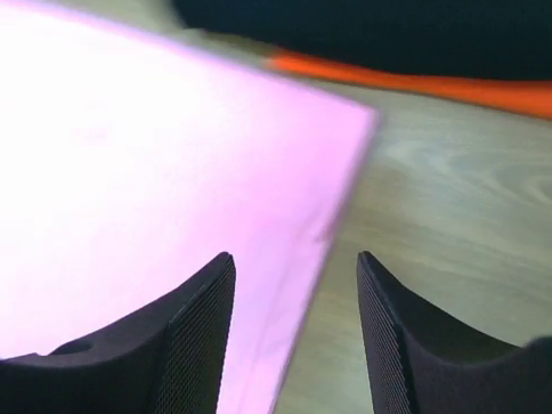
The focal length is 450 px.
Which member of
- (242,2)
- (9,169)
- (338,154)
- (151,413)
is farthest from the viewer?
(9,169)

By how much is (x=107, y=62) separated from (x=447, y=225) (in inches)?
8.77

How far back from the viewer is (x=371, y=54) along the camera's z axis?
20.7cm

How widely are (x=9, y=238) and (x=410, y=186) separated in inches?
9.89

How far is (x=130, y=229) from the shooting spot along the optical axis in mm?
278

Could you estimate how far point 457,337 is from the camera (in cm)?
7.7

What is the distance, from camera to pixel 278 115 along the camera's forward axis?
258 millimetres

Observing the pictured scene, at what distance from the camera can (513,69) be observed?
7.67 inches

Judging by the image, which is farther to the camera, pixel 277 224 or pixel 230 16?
pixel 277 224

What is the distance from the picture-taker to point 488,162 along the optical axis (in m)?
0.234

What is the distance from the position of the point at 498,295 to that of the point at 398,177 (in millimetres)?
85

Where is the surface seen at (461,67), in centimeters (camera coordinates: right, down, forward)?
(8.5, -6.4, 19.9)

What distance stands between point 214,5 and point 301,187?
105 mm

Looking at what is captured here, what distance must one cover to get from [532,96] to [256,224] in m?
0.160

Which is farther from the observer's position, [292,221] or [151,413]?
[292,221]

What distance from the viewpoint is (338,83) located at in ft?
0.820

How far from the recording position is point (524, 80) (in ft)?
0.659

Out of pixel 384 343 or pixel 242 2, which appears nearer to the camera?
pixel 384 343

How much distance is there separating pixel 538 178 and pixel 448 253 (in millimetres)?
62

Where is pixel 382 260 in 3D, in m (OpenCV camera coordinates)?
(0.060, 0.030, 0.250)

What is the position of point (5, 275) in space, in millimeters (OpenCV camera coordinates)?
(-173, 44, 301)

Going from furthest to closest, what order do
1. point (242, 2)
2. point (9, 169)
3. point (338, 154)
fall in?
point (9, 169)
point (338, 154)
point (242, 2)

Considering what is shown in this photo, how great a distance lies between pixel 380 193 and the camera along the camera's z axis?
0.814 feet
